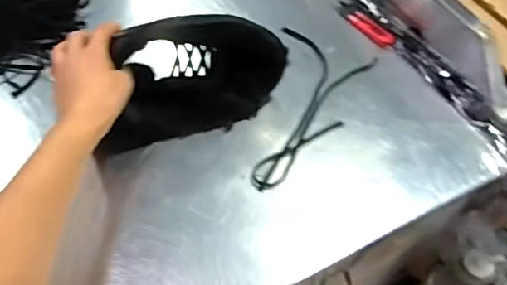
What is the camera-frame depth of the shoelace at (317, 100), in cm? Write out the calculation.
Opposite edges: (311, 40), (259, 191)
True size across the view ~ 19.0 cm
Size in pixels = sqrt((311 - 259)**2 + (191 - 40)**2) = 160 px
Focal length ~ 510 px
Distance from the camera = focal length * true size / size in pixels = 510 * 19.0 / 160 = 60.6 cm
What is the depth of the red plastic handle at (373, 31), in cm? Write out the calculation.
Opposite edges: (348, 13), (392, 45)
True size across the view ~ 7.2 cm
Size in pixels = sqrt((392 - 348)**2 + (45 - 13)**2) = 54 px
Distance from the camera = focal length * true size / size in pixels = 510 * 7.2 / 54 = 68.0 cm
